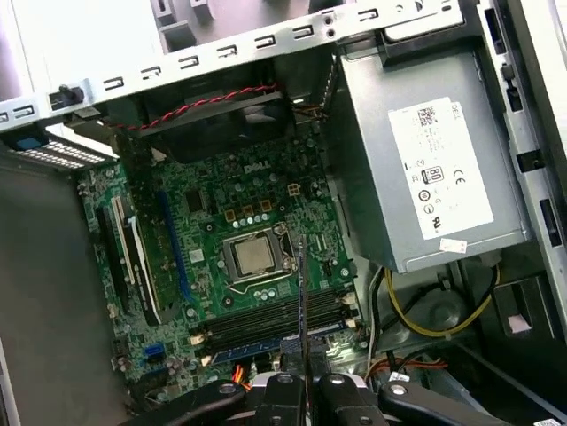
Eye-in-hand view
(1) How far away does pixel (506,75) sit from the point where this was shot? Roughly is fine. Say it as you would aloud.
Solution: twenty centimetres
(2) Is distance camera to pixel (134,380) smaller than 20 centimetres?
Solution: no
(3) In terms of distance to the camera, which is greater: pixel (205,340) or pixel (268,40)?
Solution: pixel (205,340)
